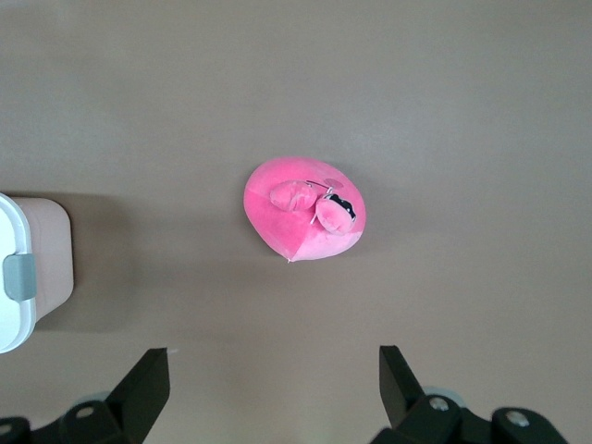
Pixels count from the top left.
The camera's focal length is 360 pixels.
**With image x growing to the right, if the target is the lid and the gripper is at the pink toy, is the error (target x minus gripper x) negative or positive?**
negative

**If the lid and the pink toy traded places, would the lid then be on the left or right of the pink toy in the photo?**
right

